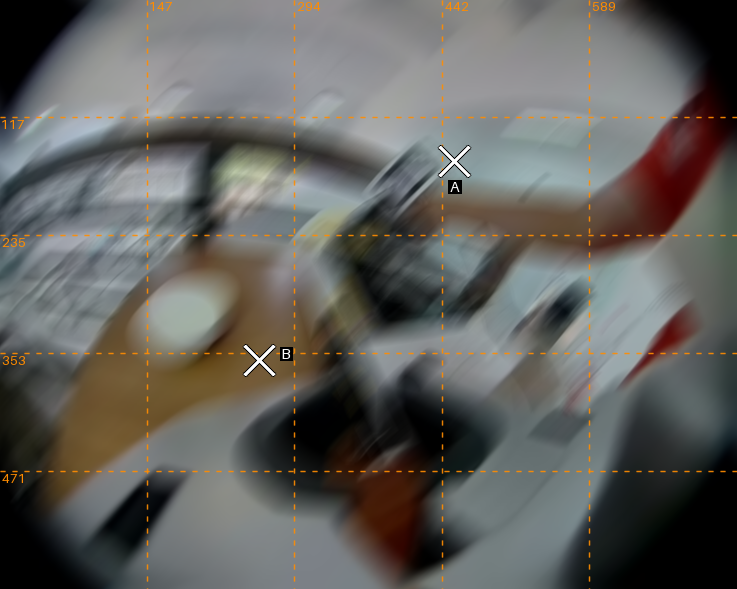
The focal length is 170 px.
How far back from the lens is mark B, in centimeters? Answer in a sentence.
Its depth is about 16.6 cm.
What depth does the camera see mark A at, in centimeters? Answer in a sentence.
It's about 308.1 cm away.
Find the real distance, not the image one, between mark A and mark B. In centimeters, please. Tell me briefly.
Around 463.4 cm, point to point.
